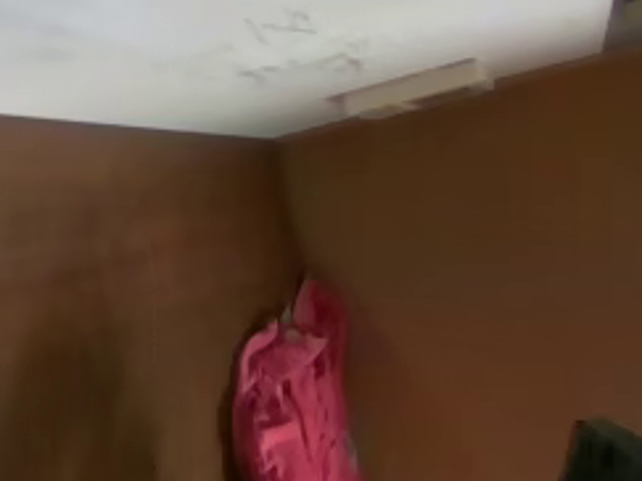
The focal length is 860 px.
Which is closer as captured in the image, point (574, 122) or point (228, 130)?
point (228, 130)

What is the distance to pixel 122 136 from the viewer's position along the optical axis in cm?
66.3

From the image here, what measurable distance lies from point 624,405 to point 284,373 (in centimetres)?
35.3

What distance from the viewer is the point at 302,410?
843 millimetres

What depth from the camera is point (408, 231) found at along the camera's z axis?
3.256ft

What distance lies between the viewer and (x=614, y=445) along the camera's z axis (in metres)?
0.095

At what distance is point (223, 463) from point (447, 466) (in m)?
0.345

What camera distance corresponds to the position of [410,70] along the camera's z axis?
0.721 metres

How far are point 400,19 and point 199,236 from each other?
0.326 metres

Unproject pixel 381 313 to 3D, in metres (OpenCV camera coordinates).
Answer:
(0.063, 0.080, 1.006)

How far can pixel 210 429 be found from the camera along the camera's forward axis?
71.4cm

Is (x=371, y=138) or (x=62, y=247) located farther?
(x=371, y=138)

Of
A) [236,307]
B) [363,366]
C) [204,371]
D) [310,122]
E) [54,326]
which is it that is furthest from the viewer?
[363,366]

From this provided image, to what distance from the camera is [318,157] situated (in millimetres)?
1013

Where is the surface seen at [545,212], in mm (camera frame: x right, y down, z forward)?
(227, -31, 954)

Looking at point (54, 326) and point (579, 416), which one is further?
point (579, 416)

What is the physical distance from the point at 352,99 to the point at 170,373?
0.296 metres

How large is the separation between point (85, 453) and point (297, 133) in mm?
551

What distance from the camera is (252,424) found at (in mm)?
750

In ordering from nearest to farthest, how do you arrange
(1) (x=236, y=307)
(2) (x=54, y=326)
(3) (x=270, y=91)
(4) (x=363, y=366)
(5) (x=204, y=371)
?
(2) (x=54, y=326)
(3) (x=270, y=91)
(5) (x=204, y=371)
(1) (x=236, y=307)
(4) (x=363, y=366)

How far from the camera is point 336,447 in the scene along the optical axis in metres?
0.931

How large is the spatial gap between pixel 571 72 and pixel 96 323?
59.5cm

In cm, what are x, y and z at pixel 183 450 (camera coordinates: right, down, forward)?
(-10.7, 16.1, 66.6)
